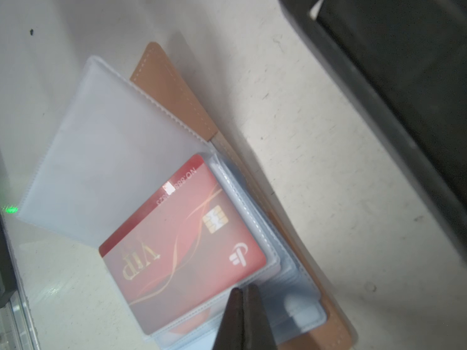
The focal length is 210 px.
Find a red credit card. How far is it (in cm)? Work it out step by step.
Pixel: (183, 249)
Edges: (146, 201), (208, 299)
Apparent size = sqrt((208 - 146)^2 + (299 - 201)^2) = 116 px
Actual size: about 5.4 cm
Depth = focal length * actual size / apparent size = 210 * 5.4 / 116 = 9.8 cm
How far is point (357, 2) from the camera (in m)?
0.073
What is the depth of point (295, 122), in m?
0.090
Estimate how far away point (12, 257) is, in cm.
24.4
